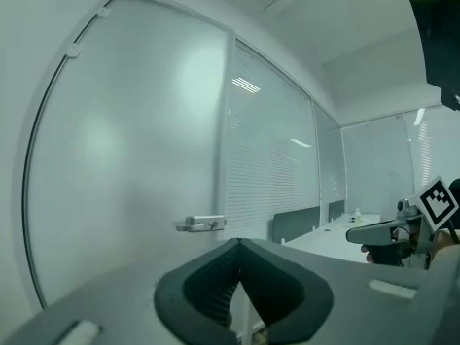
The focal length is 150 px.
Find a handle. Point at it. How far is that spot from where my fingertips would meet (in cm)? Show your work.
Where the fingertips would meet: at (249, 233), depth ≈ 11.0 cm
Handle: at (200, 224), depth ≈ 58.7 cm
Ahead = object depth − fingertip depth = 58.7 − 11.0 = 47.7 cm
Right of the fingertips ≈ -17.4 cm
Down from the fingertips ≈ 19.4 cm
Total distance = √(ahead² + right² + down²) = √(47.7² + (-17.4)² + 19.4²) = 54.4 cm
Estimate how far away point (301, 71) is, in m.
1.611
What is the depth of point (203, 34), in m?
0.763
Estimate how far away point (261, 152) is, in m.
0.972
